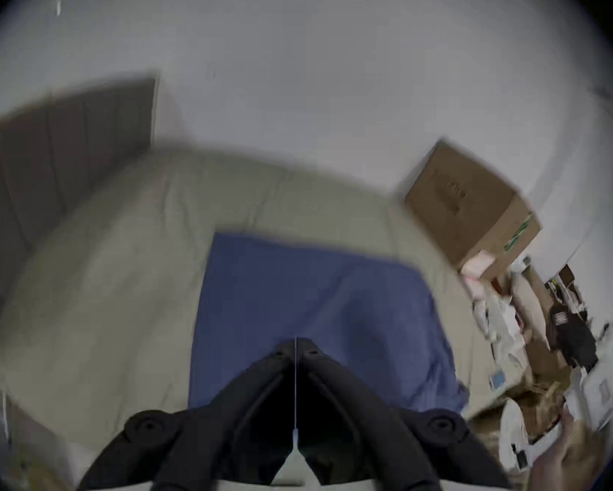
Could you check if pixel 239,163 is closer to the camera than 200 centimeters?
Yes.
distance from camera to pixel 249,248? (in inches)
19.2 inches.
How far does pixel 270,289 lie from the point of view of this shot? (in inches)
16.7 inches.
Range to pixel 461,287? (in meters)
0.778 meters.
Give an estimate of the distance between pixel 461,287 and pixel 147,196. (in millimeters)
1234 millimeters.
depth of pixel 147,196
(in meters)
0.491 meters.
